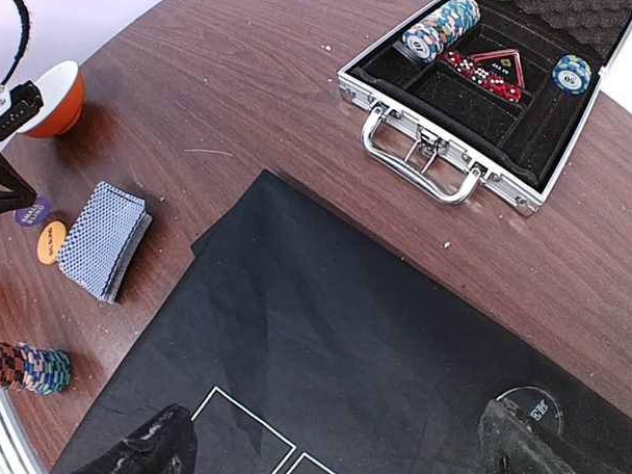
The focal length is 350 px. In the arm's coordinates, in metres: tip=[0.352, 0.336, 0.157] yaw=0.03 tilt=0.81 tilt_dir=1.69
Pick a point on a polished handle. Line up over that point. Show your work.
Polished handle: pixel (379, 113)
Going straight down, the gripper lands at: (356, 399)
Gap right in the picture ≈ 0.029 m
Gap up in the picture ≈ 0.216 m
Picture right, in the arm's axes = (cos(yaw), sin(yaw)) = (cos(0.03), sin(0.03)) = (1.000, 0.030)
Picture up, in the arm's axes = (-sin(yaw), cos(yaw)) = (-0.030, 1.000)
Move = gap right × picture right + gap up × picture up = 0.029 × (1.000, 0.030) + 0.216 × (-0.030, 1.000) = (0.023, 0.217) m
New position = tip + move = (0.352, 0.336) + (0.023, 0.217) = (0.375, 0.553) m
Length of the move = √(0.023² + 0.217²) = 0.218 m
Already lined up (within 0.02 m)? 0.218 ≥ 0.02, so no
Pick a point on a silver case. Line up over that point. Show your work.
Silver case: pixel (439, 145)
Going straight down, the gripper lands at: (356, 399)
Gap right in the picture ≈ 0.074 m
Gap up in the picture ≈ 0.185 m
Picture right, in the arm's axes = (cos(yaw), sin(yaw)) = (cos(0.03), sin(0.03)) = (1.000, 0.030)
Picture up, in the arm's axes = (-sin(yaw), cos(yaw)) = (-0.030, 1.000)
Move = gap right × picture right + gap up × picture up = 0.074 × (1.000, 0.030) + 0.185 × (-0.030, 1.000) = (0.068, 0.187) m
New position = tip + move = (0.352, 0.336) + (0.068, 0.187) = (0.420, 0.523) m
Length of the move = √(0.068² + 0.187²) = 0.199 m
Already lined up (within 0.02 m)? 0.199 ≥ 0.02, so no
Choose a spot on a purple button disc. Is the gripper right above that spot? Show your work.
Purple button disc: pixel (28, 217)
Going straight down, the gripper lands at: (356, 399)
Gap right in the picture ≈ -0.351 m
Gap up in the picture ≈ 0.154 m
Picture right, in the arm's axes = (cos(yaw), sin(yaw)) = (cos(0.03), sin(0.03)) = (1.000, 0.030)
Picture up, in the arm's axes = (-sin(yaw), cos(yaw)) = (-0.030, 1.000)
Move = gap right × picture right + gap up × picture up = -0.351 × (1.000, 0.030) + 0.154 × (-0.030, 1.000) = (-0.356, 0.143) m
New position = tip + move = (0.352, 0.336) + (-0.356, 0.143) = (-0.004, 0.479) m
Length of the move = √((-0.356)² + 0.143²) = 0.384 m
Lined up (within 0.02 m)? 0.384 ≥ 0.02, so no
